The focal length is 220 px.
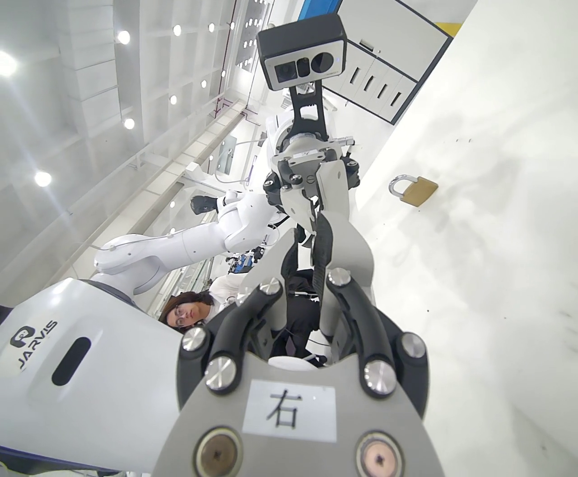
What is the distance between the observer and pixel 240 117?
5.772m

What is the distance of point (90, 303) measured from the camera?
1.152ft

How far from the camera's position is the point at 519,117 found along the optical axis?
0.209 meters

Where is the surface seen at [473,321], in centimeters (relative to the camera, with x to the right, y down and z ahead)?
(17.2, 8.8, 19.1)

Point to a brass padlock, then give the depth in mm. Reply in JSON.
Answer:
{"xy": [416, 192], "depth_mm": 313}

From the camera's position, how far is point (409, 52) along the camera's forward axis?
1522 millimetres

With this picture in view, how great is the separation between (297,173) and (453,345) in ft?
0.737

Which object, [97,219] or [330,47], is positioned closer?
[330,47]

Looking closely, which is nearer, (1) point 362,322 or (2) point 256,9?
(1) point 362,322

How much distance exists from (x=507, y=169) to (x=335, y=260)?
0.798 ft

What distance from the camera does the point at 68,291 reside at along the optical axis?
35.5cm

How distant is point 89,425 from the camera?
0.258m

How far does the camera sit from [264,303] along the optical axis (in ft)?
0.262

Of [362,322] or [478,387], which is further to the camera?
[478,387]

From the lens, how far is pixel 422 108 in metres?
0.398

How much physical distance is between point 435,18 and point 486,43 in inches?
101.62

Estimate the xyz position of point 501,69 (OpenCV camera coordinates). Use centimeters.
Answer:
(26.7, -19.8, 24.5)

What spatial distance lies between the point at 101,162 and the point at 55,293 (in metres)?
4.306
